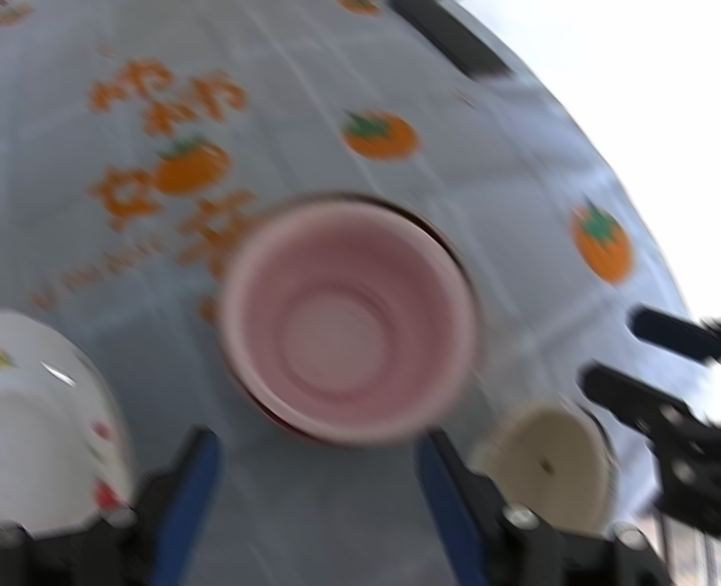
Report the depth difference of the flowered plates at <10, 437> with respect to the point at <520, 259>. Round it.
approx. -6 inches
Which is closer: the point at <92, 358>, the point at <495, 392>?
the point at <92, 358>
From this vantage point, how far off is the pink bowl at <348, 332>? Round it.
approx. 9 inches
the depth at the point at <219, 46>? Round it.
approx. 13 inches
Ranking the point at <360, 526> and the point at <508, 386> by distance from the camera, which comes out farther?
the point at <508, 386>
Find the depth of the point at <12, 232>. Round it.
approx. 8 inches
